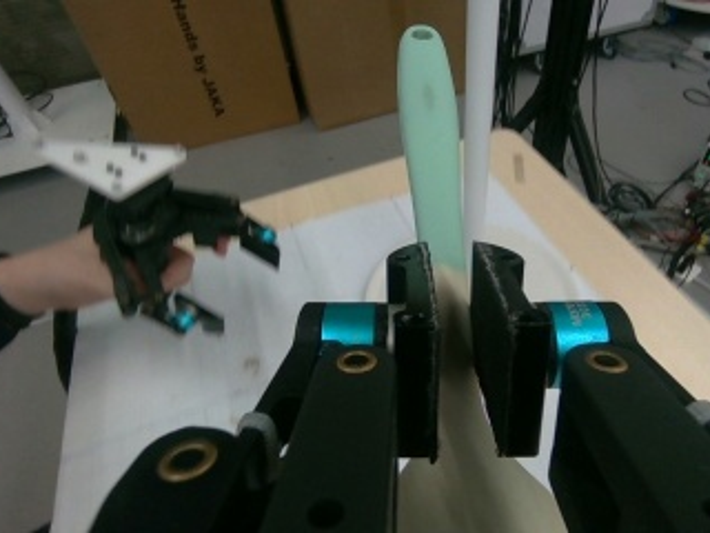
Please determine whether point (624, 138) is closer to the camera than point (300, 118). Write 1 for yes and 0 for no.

1

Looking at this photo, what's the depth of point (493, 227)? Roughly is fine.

53 cm

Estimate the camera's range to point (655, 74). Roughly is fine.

189 cm

